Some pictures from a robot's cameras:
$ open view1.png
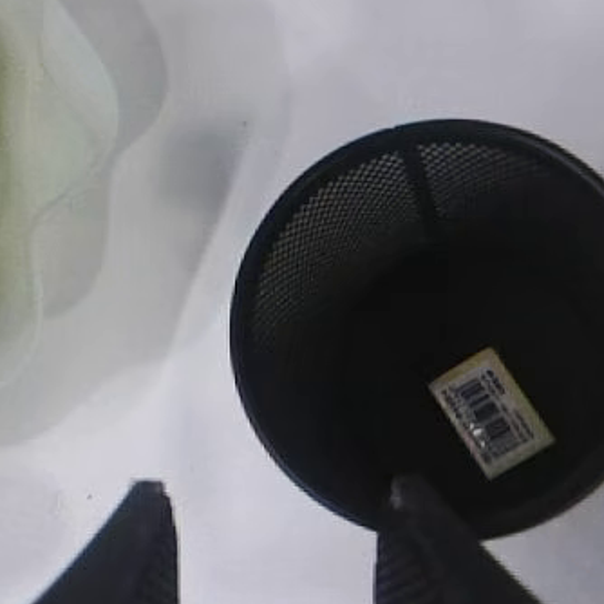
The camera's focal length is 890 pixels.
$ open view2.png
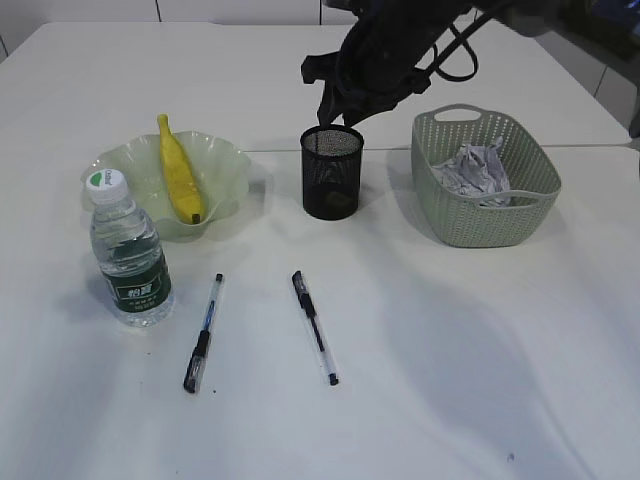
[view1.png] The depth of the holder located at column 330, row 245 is 0.21 meters.
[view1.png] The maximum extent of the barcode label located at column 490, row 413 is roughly 0.03 meters.
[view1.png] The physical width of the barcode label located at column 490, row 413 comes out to 0.02 meters.
